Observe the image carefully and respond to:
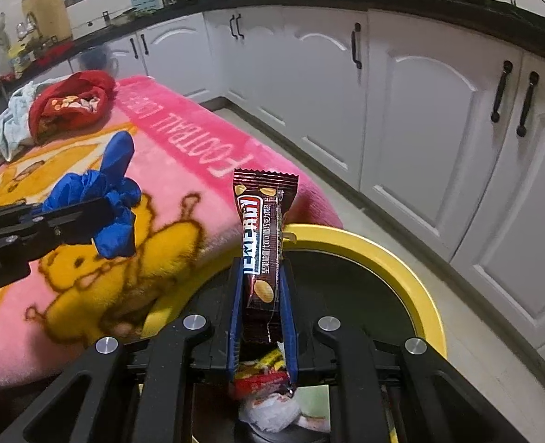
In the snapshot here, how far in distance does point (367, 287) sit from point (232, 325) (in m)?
0.236

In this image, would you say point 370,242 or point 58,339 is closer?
point 58,339

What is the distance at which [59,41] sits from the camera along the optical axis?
1243mm

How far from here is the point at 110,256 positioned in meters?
0.145

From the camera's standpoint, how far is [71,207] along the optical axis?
132 mm

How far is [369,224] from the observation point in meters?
0.947

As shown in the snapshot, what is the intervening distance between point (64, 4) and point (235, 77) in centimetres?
143.5

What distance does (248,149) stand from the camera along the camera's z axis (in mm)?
348

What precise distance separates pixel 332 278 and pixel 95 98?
1.802 ft

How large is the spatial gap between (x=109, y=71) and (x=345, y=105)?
4.254 feet

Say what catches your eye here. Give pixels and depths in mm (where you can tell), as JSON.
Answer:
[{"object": "red cloth", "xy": [73, 98], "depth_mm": 431}, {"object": "pale cloth", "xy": [9, 125]}, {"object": "glove", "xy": [110, 194], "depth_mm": 153}, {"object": "brown snack-bar wrapper", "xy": [263, 237], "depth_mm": 120}]

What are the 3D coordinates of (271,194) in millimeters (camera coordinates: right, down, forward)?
(0, -13, 134)

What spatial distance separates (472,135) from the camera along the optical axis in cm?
46.5

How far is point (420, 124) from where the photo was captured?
0.582 metres

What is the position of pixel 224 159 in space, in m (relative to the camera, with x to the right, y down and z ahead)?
(-0.058, -0.075, 0.336)

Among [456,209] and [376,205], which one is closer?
[456,209]

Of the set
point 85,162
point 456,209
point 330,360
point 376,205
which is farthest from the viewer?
point 376,205

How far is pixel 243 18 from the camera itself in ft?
3.291
